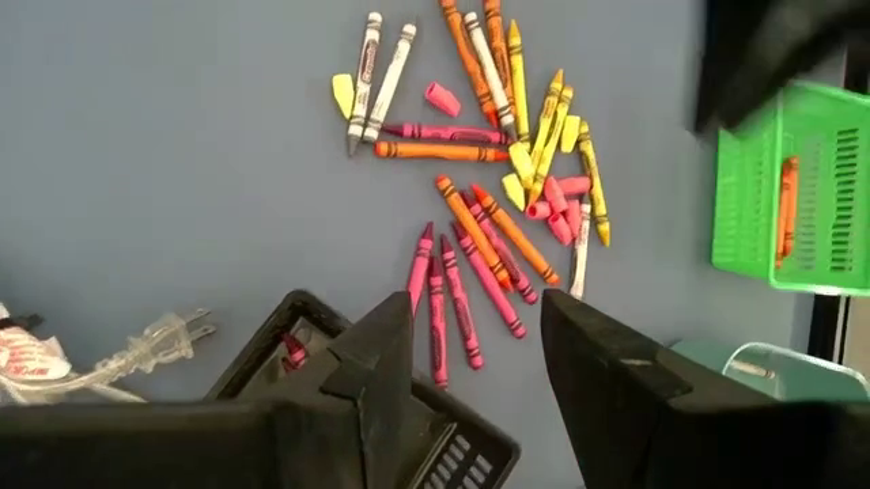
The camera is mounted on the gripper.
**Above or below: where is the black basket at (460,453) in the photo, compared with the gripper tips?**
below

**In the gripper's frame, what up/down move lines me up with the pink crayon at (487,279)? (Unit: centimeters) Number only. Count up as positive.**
-6.9

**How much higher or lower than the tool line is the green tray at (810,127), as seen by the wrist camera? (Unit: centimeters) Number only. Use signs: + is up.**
+1.7

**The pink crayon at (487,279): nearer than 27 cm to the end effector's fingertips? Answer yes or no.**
yes

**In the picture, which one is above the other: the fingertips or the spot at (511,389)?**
the fingertips

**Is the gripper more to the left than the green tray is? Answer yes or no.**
yes

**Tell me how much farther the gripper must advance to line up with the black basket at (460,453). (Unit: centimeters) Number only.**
11.1

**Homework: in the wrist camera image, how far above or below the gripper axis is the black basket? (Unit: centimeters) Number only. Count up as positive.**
-15.8

